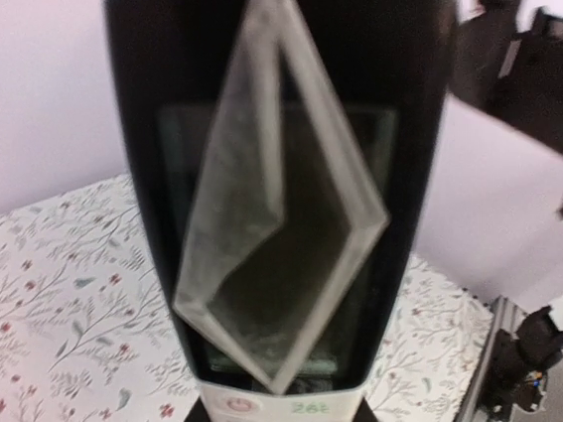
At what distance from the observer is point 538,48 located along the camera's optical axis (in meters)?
0.112

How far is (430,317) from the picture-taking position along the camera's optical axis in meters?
0.522

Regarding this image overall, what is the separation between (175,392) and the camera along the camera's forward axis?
0.330 m

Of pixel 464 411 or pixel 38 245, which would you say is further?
pixel 38 245

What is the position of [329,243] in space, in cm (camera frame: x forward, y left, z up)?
(4.4, -0.6, -0.4)

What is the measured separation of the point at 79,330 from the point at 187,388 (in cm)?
15.3

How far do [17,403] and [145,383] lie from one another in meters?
0.157

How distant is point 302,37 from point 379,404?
1.487 feet

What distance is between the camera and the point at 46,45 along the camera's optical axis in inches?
14.98

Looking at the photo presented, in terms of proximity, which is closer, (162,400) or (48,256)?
(162,400)

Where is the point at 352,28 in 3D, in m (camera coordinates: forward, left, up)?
(0.032, -0.008, 0.019)

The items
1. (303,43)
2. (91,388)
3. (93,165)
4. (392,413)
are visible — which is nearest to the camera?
(303,43)

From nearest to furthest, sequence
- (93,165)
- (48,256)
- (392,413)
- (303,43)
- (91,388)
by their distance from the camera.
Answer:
(303,43), (91,388), (392,413), (48,256), (93,165)

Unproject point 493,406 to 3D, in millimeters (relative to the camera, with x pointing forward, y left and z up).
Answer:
(386, -324, -295)

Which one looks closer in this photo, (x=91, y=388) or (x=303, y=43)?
(x=303, y=43)

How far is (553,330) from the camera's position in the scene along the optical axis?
350mm

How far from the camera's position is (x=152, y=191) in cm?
4.3

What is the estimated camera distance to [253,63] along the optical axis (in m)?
0.035

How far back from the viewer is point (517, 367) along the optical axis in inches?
15.86

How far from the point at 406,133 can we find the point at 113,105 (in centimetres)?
62.1

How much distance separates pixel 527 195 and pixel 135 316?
0.689m

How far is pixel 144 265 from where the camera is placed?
0.463 meters

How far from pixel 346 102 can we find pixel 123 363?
0.404 meters
